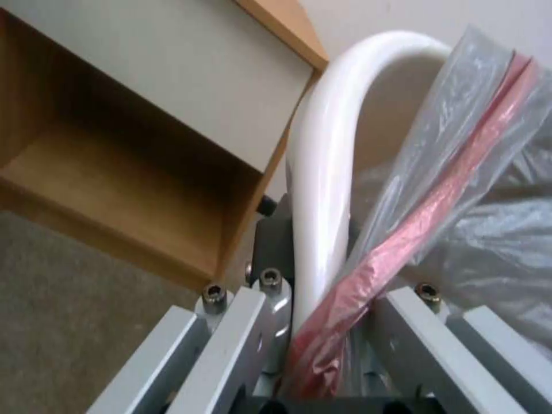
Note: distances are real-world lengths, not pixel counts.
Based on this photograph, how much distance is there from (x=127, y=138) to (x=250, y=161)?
0.383m

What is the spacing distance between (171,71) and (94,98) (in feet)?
1.381

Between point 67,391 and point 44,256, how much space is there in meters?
0.182

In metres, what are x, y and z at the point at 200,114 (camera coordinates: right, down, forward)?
(-0.108, -0.097, 0.403)

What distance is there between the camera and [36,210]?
0.484m

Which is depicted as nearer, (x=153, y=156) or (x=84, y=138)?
(x=84, y=138)

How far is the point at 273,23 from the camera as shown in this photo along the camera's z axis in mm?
339

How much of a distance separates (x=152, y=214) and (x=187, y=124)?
0.232 metres

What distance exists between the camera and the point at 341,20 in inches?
25.93

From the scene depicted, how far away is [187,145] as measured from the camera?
0.749 metres

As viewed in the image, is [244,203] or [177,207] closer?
[244,203]

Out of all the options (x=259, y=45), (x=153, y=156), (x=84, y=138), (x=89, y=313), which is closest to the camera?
(x=259, y=45)

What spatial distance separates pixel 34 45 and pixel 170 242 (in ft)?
1.031

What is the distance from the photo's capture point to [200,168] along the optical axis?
750mm

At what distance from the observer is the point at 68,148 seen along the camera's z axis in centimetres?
55.0

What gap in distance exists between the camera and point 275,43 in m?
0.361

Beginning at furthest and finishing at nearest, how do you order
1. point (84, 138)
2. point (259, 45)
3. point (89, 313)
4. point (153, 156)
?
1. point (153, 156)
2. point (84, 138)
3. point (89, 313)
4. point (259, 45)

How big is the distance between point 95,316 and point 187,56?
36.3 centimetres

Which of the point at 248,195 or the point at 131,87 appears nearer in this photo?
the point at 131,87

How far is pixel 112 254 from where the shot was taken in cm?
53.8

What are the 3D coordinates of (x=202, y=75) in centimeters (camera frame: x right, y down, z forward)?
(-9.9, -13.0, 37.8)

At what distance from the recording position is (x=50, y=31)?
0.350 meters

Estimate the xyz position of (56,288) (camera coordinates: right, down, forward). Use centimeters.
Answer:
(-36.5, 10.6, 46.4)
